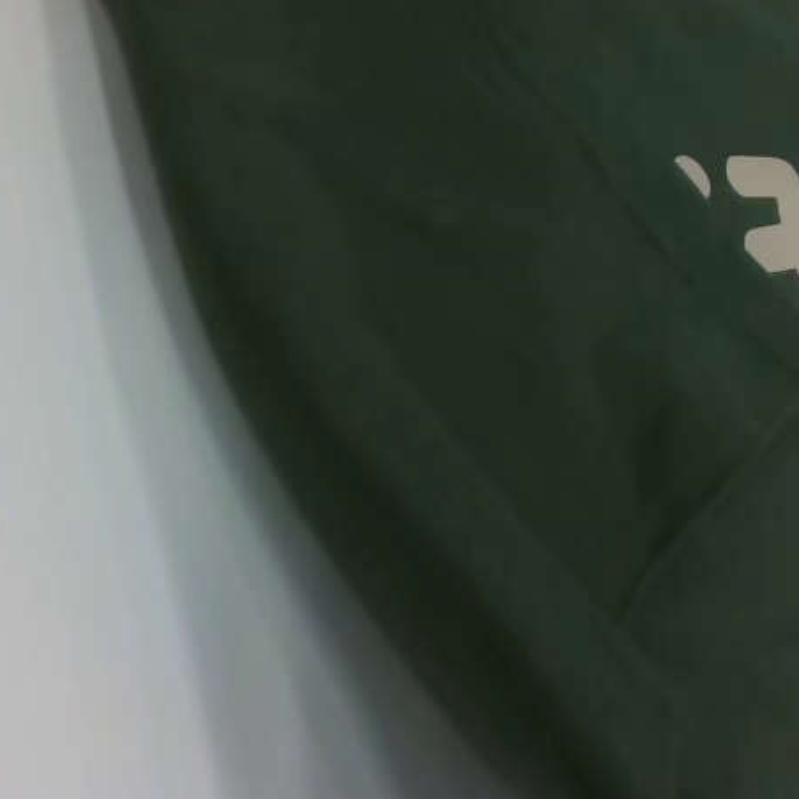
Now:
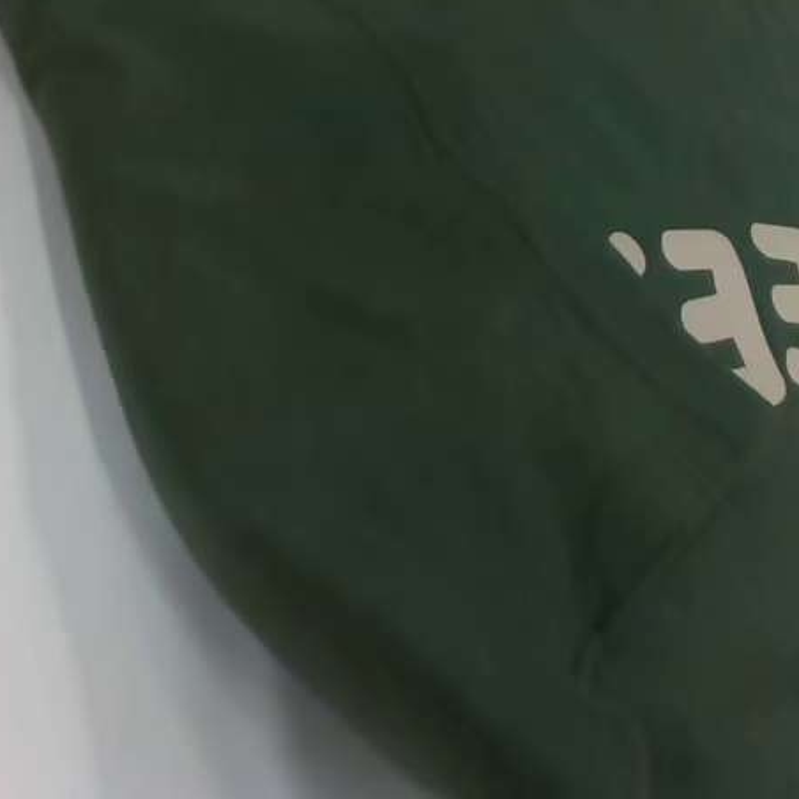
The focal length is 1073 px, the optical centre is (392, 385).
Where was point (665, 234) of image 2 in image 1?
[730, 159]
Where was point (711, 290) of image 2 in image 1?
[775, 219]
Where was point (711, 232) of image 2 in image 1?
[776, 160]
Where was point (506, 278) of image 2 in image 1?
[572, 195]
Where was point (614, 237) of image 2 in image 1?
[679, 159]
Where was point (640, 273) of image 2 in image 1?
[706, 196]
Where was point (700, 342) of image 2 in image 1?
[766, 270]
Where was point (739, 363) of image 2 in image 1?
out of view
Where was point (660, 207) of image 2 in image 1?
[721, 131]
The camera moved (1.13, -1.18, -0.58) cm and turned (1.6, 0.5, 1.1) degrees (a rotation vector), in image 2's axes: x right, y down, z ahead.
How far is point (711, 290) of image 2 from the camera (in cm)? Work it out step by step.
Same point in image 1: (775, 219)
Lens distortion: small
Corrected for the turn = (775, 219) rotated by (-1.6, -0.5, -1.1) degrees = (760, 243)
Shift in x = 760 − 711 = 49 px
Pixels from centre = 760 − 392 = 368 px
Depth = (focal length × move right − pixels from centre × move ahead) / shift = (1073 × 1.13 − 368 × (-0.58)) / 49 = (1212.49 − (-213.44)) / 49 = 1425.93 / 49 = 29.1 cm
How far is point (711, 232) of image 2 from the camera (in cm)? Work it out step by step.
Same point in image 1: (776, 160)
Lens distortion: small
Corrected for the turn = (776, 160) rotated by (-1.6, -0.5, -1.1) degrees = (759, 185)
Shift in x = 759 − 711 = 48 px
Pixels from centre = 759 − 392 = 367 px
Depth = (focal length × move right − pixels from centre × move ahead) / shift = (1073 × 1.13 − 367 × (-0.58)) / 48 = (1212.49 − (-212.86)) / 48 = 1425.35 / 48 = 29.7 cm
